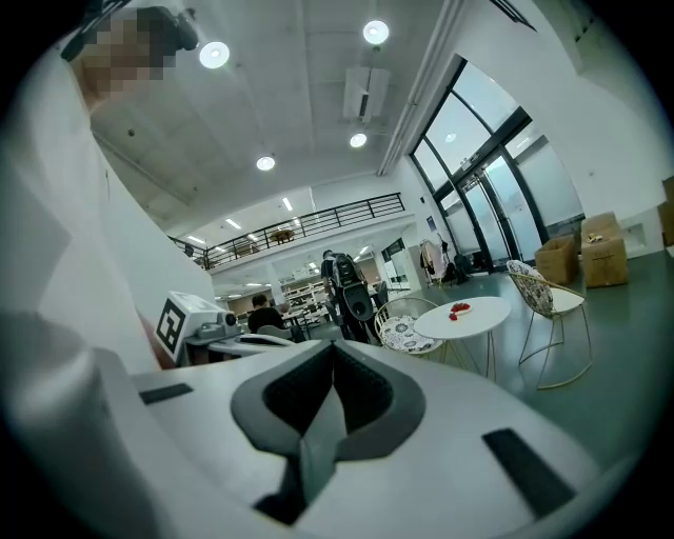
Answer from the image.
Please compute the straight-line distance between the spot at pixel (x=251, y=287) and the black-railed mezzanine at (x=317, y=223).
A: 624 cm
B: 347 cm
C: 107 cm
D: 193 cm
B
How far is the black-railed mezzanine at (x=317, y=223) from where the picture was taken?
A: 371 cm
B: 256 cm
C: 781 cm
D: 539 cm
D
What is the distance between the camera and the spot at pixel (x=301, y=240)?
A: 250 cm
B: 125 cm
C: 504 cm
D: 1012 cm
C
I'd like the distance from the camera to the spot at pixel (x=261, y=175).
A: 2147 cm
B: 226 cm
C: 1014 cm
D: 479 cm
D
